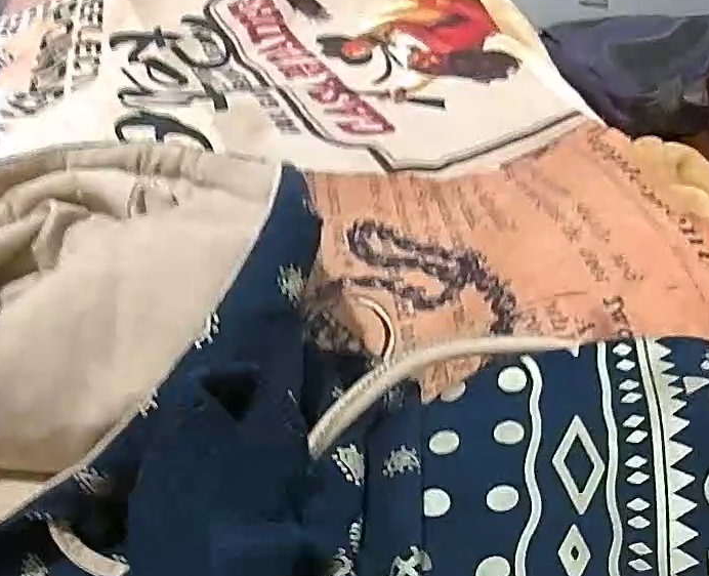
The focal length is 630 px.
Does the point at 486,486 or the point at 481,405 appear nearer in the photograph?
the point at 486,486

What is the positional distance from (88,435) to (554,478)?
12.2cm

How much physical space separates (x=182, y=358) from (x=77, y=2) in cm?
52.6

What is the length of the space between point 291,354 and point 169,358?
0.107 ft

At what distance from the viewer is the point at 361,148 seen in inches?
14.48

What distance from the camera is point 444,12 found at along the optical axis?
0.540 meters

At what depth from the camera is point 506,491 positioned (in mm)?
141

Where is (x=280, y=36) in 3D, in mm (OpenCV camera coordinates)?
(-50, -215, 506)

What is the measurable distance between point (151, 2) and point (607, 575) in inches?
22.63

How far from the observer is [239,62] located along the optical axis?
479 millimetres

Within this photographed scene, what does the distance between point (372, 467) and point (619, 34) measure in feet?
4.511

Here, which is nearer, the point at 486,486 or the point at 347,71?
the point at 486,486

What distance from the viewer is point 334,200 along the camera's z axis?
321 millimetres

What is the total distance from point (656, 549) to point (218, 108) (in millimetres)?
340

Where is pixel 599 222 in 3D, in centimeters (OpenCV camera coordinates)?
(10.2, -3.1, 24.9)

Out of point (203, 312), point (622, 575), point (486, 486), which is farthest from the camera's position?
point (203, 312)

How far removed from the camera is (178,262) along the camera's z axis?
171 mm

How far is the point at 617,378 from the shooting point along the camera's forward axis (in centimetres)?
16.1

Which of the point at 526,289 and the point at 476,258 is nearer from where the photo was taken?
the point at 526,289

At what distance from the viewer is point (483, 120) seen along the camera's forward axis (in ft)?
1.339

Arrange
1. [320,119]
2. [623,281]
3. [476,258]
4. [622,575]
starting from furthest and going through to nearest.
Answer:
[320,119]
[476,258]
[623,281]
[622,575]

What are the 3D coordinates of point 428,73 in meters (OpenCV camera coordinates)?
(0.063, -0.166, 0.468)

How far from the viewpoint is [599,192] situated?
27.2cm
